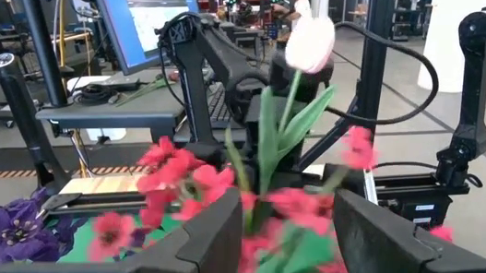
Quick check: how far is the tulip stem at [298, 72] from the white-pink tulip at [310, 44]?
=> 2.8 centimeters or so.
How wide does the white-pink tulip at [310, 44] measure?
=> It's about 4.3 centimeters across.
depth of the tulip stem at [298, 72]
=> 29.6 centimeters, roughly.
